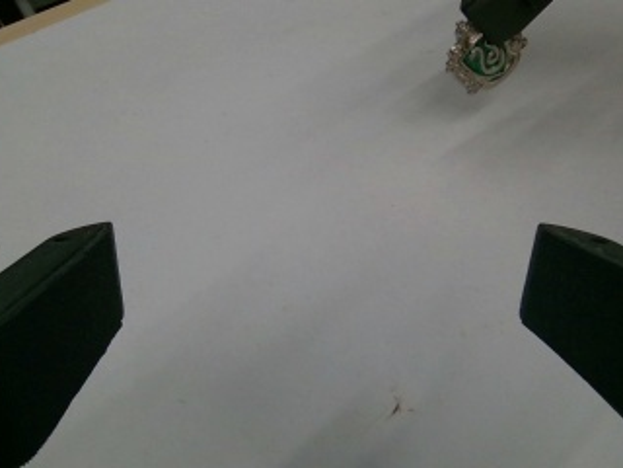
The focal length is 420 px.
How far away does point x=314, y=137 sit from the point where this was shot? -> The range from the camera to point x=314, y=137 is 0.239 metres.
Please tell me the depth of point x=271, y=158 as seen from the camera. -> The camera depth at point x=271, y=158 is 0.230 metres.
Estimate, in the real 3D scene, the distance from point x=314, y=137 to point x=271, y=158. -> As the crow flies, point x=314, y=137 to point x=271, y=158 is 0.029 metres.
